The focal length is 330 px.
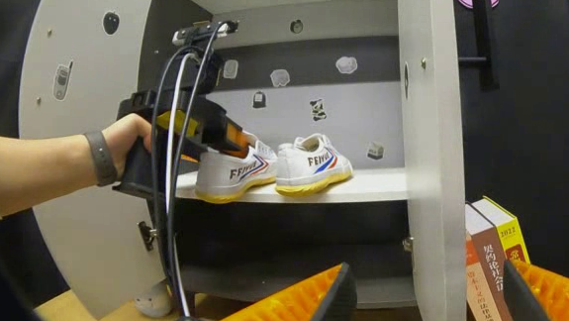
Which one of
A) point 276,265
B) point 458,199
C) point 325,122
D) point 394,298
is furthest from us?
point 325,122

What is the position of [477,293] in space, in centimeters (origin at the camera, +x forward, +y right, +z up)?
(40.2, 27.6, -26.0)

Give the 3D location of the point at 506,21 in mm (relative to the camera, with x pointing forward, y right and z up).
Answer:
(677, 624, 472)

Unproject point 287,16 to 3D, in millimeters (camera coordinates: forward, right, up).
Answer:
(703, -18, 384)

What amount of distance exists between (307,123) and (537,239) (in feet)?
2.557

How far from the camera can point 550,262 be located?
0.690 meters

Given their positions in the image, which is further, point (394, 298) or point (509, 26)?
point (509, 26)

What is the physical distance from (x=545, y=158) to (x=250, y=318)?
3.082 feet

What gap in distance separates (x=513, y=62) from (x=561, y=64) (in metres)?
0.169

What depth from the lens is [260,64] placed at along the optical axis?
0.738m

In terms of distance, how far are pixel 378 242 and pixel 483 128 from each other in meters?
0.474

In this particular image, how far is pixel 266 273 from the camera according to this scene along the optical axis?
56.6cm

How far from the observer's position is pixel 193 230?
2.325ft

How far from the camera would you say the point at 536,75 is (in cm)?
66.2

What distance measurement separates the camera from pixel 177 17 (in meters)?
0.633

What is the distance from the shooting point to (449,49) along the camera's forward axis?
0.484 ft

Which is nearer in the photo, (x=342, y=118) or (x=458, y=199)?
(x=458, y=199)

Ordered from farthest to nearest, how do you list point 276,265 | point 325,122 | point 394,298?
point 325,122
point 276,265
point 394,298

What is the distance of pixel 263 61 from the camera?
2.412 ft

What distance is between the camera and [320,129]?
71.6cm

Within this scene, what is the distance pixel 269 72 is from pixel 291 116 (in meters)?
0.129

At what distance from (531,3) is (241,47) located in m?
0.885

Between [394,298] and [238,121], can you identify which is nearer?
[394,298]
